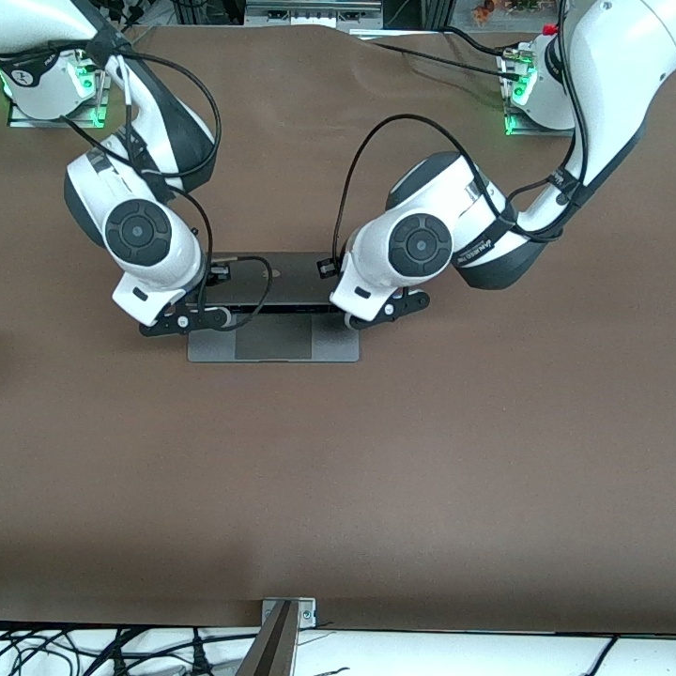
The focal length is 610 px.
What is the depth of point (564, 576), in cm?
97.9
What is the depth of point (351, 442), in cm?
104.9
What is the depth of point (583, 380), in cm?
108.2
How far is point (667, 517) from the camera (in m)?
1.010
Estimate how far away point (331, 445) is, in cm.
104.7
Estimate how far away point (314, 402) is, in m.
1.069
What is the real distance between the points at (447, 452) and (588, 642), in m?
0.354
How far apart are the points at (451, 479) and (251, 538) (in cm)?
34.6
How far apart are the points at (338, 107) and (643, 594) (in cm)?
103.2
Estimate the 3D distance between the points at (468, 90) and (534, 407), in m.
0.669
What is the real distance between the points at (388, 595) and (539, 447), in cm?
35.6
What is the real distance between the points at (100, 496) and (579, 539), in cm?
79.0
